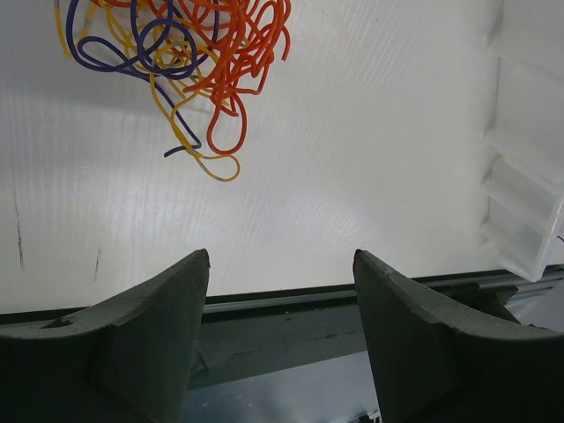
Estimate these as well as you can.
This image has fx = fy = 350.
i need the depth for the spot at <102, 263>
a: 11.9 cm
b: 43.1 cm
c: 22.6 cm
c
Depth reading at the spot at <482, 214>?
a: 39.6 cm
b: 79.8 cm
a
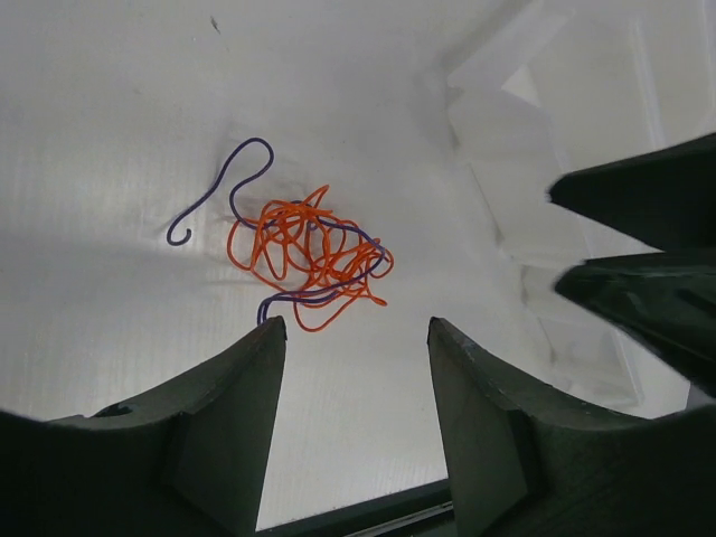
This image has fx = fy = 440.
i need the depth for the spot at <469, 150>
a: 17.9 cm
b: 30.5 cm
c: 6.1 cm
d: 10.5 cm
b
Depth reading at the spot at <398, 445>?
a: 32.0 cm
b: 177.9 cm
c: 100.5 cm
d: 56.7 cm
a
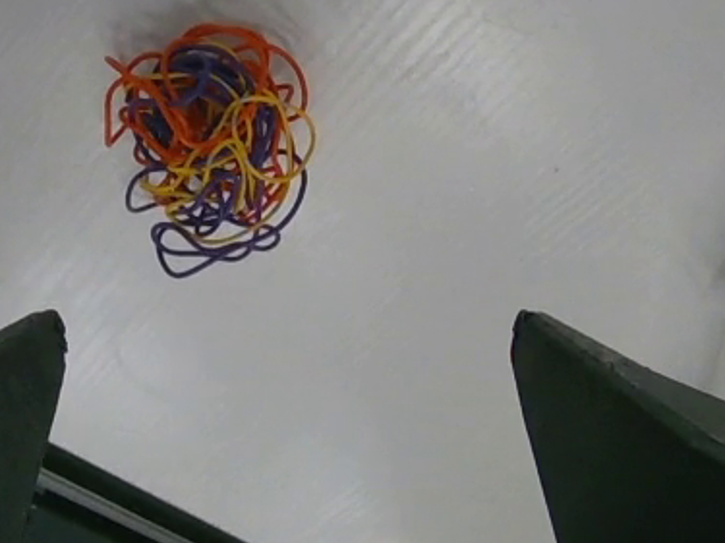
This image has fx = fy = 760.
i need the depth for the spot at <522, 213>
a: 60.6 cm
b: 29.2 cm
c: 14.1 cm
b
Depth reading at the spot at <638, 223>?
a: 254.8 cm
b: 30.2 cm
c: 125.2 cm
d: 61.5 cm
b
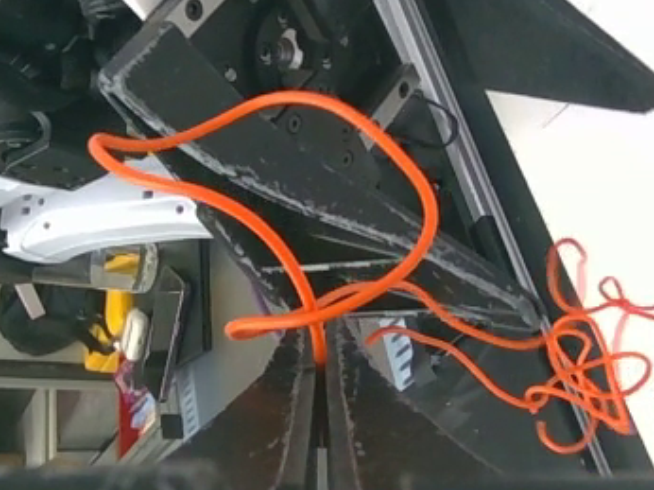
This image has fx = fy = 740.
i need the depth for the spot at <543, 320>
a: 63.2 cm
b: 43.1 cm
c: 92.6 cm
b
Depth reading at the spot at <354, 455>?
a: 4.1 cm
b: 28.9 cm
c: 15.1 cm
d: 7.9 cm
d
